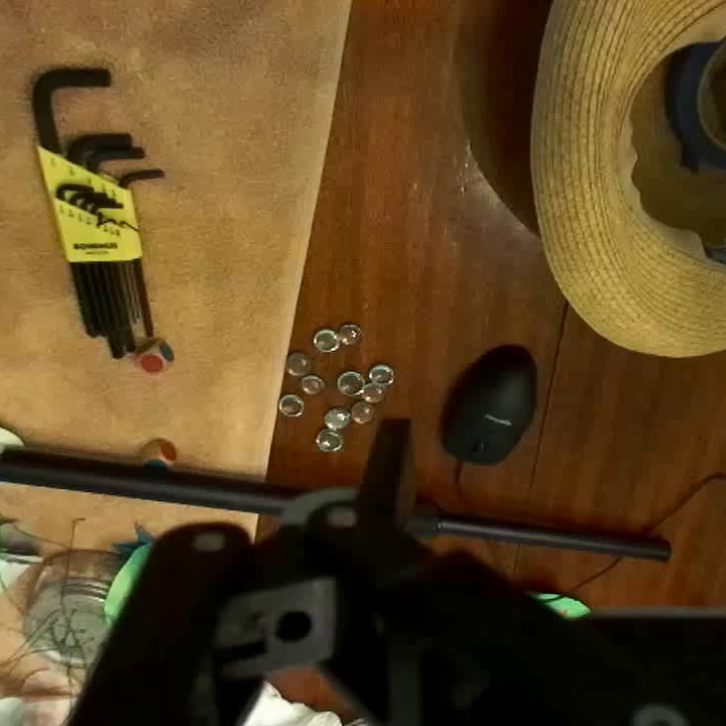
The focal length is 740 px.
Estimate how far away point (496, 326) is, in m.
0.57
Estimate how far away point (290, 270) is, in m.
0.53
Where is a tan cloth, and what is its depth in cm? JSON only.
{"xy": [225, 67], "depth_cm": 46.4}
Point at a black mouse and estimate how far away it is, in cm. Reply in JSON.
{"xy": [489, 411], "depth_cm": 57.4}
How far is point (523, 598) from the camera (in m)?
0.09
